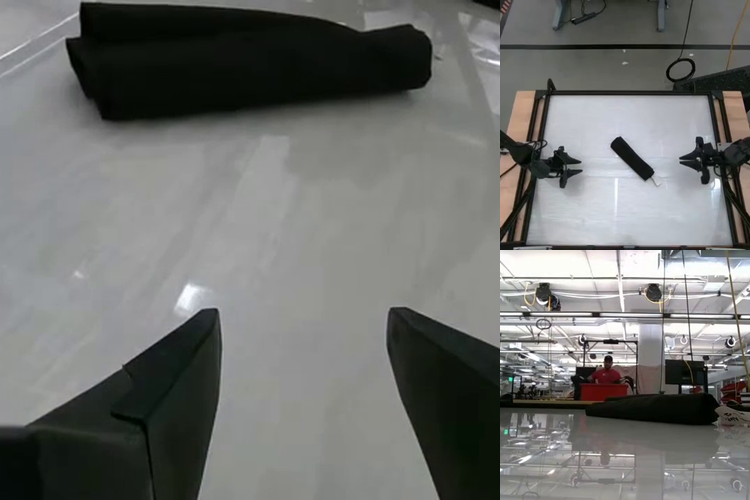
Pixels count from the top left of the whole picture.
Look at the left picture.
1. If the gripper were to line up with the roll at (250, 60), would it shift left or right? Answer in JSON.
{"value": "left"}
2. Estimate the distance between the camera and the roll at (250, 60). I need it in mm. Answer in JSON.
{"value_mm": 272}
